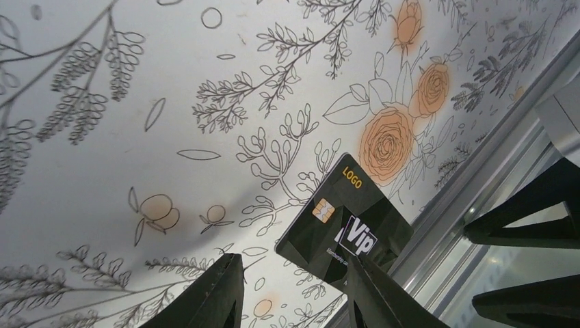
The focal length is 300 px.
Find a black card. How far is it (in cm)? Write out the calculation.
Location: (349, 223)
Edge pixels: (317, 276), (380, 191)
Span in pixels = sqrt((380 - 317)**2 + (276 - 191)**2) = 106 px
Physical span ~ 5.3 cm
Depth = focal length * physical span / span in pixels = 300 * 5.3 / 106 = 15.0 cm
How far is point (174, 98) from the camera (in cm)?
8.8
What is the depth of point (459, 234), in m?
0.212
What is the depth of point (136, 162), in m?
0.087
